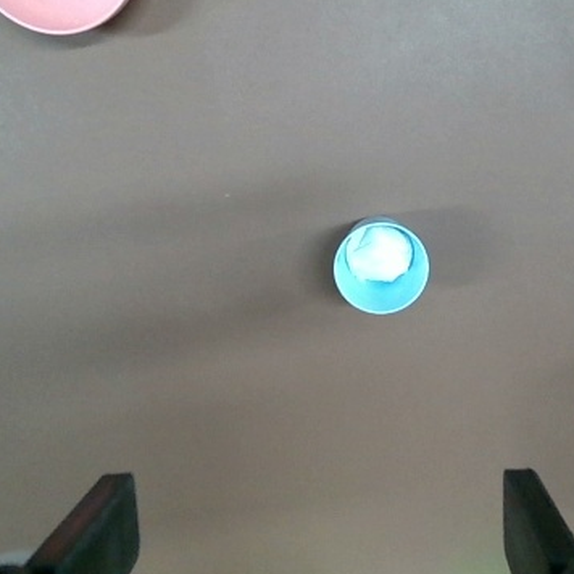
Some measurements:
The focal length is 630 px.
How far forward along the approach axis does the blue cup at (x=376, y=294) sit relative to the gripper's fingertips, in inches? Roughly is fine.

~15 in.

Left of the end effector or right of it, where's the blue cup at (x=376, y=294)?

Right.

